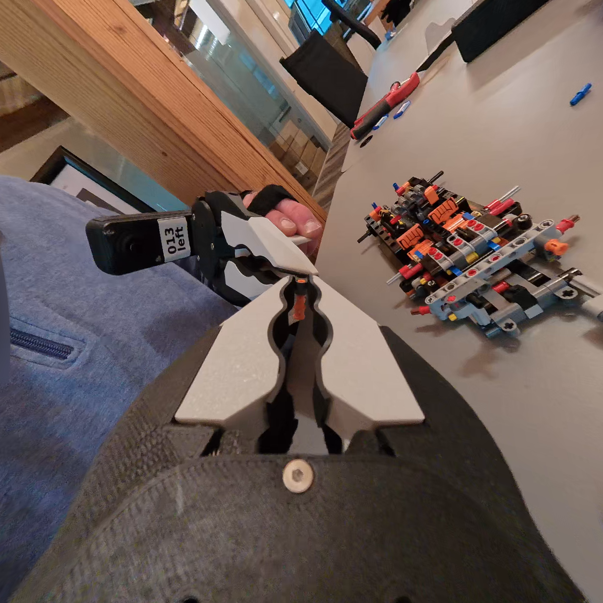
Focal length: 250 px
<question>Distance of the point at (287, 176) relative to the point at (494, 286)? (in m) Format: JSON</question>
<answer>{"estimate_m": 0.599}</answer>
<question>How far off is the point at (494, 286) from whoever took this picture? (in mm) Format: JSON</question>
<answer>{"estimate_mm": 176}</answer>
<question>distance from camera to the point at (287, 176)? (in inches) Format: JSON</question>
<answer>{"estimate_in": 25.9}</answer>
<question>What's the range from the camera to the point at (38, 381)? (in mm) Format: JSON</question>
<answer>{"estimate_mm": 189}</answer>
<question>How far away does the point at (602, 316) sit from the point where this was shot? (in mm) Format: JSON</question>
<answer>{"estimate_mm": 123}</answer>
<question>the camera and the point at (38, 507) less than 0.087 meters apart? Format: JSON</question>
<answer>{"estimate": false}</answer>
